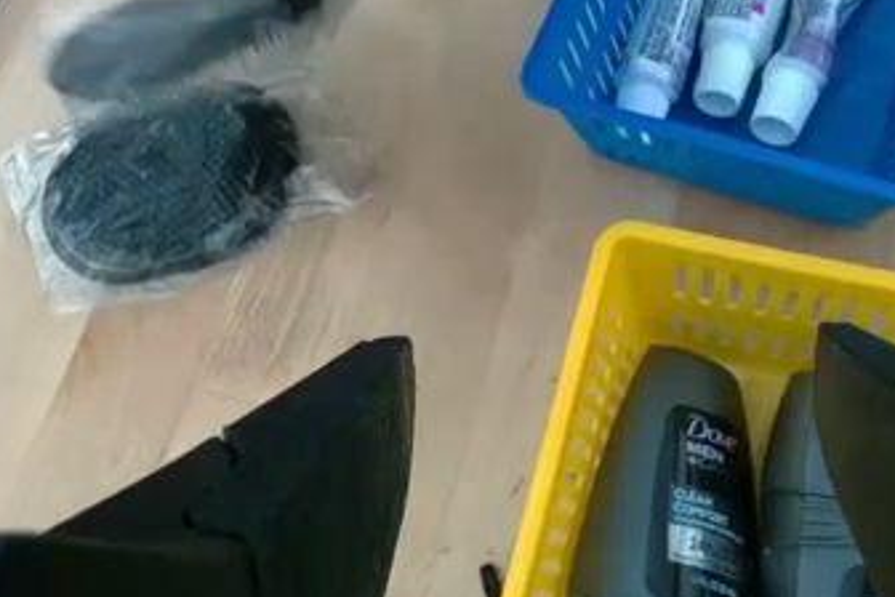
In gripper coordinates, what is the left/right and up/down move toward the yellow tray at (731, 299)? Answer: Move the gripper 4.2 cm to the right and 4.5 cm down.
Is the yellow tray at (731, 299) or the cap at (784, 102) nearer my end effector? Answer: Go with the yellow tray.
